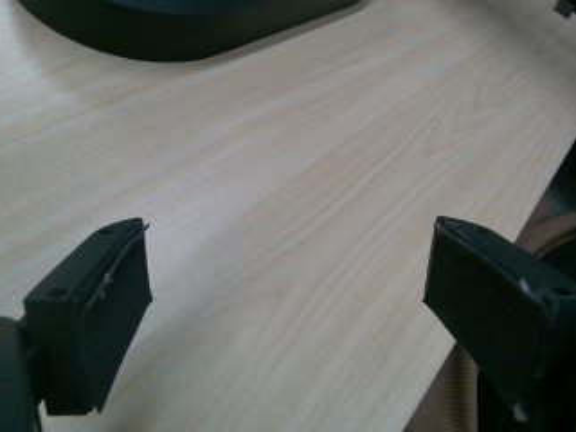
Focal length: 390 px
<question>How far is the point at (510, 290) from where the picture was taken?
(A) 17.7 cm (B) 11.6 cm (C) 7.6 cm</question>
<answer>C</answer>
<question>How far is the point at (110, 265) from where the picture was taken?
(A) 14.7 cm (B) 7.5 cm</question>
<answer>B</answer>
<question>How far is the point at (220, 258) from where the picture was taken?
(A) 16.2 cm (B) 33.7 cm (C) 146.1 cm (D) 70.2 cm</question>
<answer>A</answer>
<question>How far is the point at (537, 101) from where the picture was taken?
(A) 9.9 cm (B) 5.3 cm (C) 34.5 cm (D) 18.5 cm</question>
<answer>C</answer>
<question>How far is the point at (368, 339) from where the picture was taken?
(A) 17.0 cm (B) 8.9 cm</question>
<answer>A</answer>
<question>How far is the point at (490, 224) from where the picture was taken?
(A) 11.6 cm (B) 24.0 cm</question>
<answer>B</answer>
